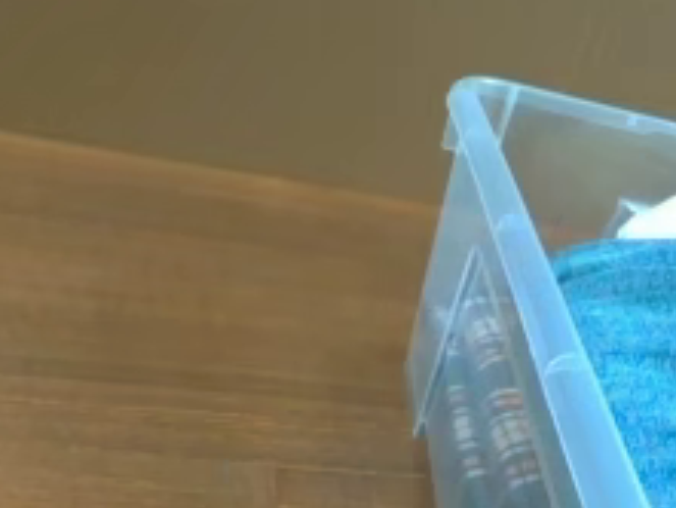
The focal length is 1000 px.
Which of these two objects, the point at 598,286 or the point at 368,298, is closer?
the point at 598,286

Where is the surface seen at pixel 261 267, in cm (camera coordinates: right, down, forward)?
(-4.1, 0.8, 52.5)

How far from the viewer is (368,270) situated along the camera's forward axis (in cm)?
55.2

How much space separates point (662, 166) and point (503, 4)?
0.179 meters

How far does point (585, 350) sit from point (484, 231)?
0.271 ft

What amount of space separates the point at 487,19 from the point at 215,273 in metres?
0.234

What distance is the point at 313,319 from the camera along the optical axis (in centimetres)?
49.3

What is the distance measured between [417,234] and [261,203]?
0.098 metres

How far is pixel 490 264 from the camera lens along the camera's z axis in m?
0.328

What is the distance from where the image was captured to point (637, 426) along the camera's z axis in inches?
9.66

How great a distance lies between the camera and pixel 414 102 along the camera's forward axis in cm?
62.5

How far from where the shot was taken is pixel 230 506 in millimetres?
361

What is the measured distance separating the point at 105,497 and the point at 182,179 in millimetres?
280

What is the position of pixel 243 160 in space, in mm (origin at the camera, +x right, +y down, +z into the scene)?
(-61, -59, 630)

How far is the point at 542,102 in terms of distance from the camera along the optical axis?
44.9 cm

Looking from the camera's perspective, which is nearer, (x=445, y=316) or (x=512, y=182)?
(x=512, y=182)

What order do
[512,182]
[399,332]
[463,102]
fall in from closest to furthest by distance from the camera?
[512,182], [463,102], [399,332]

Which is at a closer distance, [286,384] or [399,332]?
[286,384]

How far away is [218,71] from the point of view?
597mm

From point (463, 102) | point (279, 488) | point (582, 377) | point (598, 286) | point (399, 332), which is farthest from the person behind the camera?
point (399, 332)

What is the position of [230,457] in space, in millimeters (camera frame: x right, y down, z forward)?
(-42, 80, 385)

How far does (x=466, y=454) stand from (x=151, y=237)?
9.24 inches

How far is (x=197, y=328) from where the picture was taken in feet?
1.503
